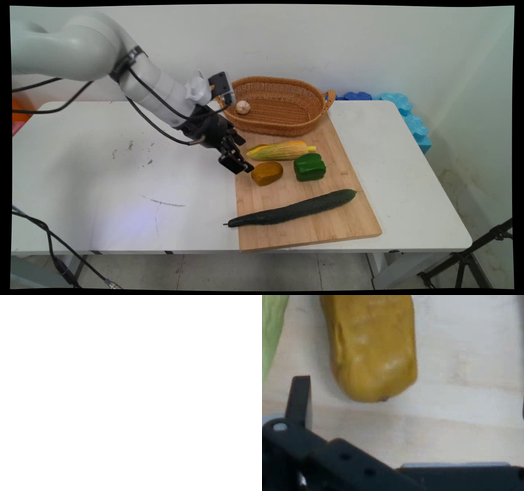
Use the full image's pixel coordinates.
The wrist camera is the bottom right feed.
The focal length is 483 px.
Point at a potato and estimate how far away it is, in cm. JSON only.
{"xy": [371, 329], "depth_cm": 28.4}
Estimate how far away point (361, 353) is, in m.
0.281
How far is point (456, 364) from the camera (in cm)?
33.1
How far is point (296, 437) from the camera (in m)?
0.131
